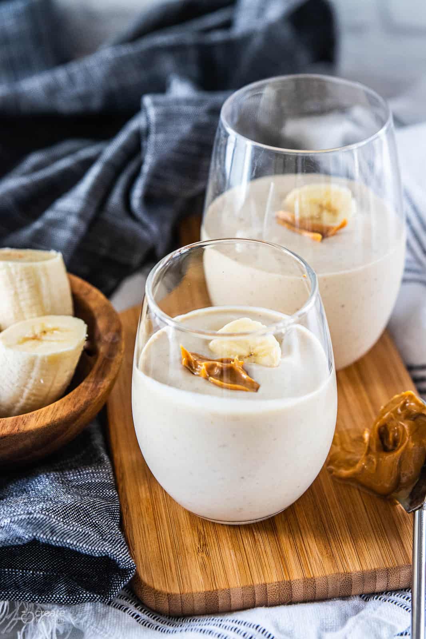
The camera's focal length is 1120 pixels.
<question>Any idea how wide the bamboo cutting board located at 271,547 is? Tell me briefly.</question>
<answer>Probably around 13.6 centimeters.</answer>
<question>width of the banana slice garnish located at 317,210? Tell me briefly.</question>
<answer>It measures about 2.7 centimeters.</answer>
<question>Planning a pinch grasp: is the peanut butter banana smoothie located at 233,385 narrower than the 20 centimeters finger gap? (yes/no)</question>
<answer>Yes.</answer>
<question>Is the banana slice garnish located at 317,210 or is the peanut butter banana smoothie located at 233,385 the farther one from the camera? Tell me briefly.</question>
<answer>The banana slice garnish lies farther out.</answer>
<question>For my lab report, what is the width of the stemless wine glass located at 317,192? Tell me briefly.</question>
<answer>Around 10.1 centimeters across.</answer>
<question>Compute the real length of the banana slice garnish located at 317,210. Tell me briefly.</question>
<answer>Maybe 3.8 centimeters.</answer>
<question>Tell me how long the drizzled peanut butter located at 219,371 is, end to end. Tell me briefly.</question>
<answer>Probably 3.2 centimeters.</answer>
